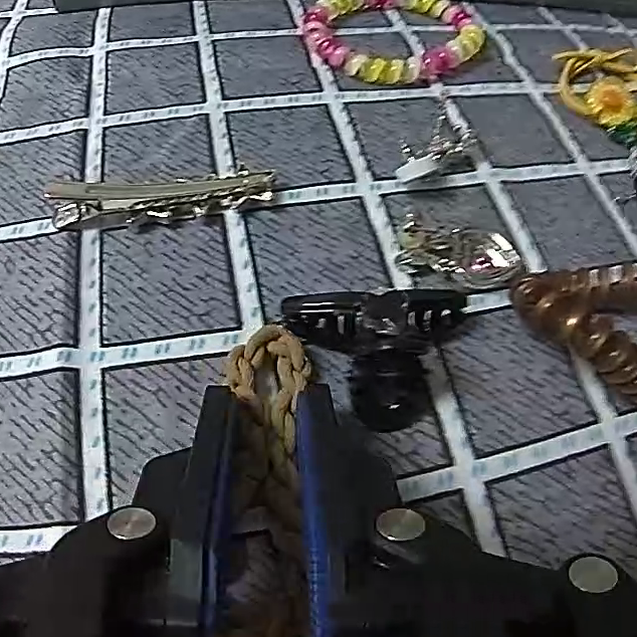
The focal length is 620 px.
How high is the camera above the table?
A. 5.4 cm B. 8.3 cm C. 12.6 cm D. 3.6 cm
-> C.
